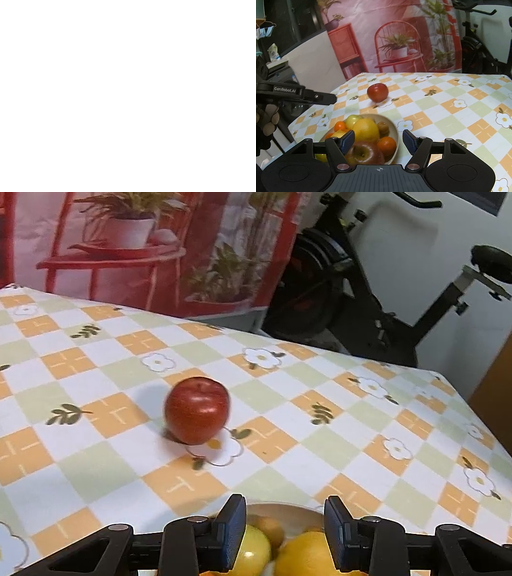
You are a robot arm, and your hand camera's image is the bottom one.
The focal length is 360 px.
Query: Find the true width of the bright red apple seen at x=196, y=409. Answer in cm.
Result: about 6.1cm
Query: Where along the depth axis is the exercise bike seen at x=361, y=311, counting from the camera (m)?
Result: about 1.340m
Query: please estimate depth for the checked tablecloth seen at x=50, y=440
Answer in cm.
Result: about 27.9cm
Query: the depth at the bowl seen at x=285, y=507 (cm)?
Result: about 28.4cm
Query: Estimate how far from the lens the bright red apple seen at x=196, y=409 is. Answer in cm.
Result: about 30.6cm
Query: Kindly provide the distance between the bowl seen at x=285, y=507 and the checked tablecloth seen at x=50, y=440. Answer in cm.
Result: about 22.2cm
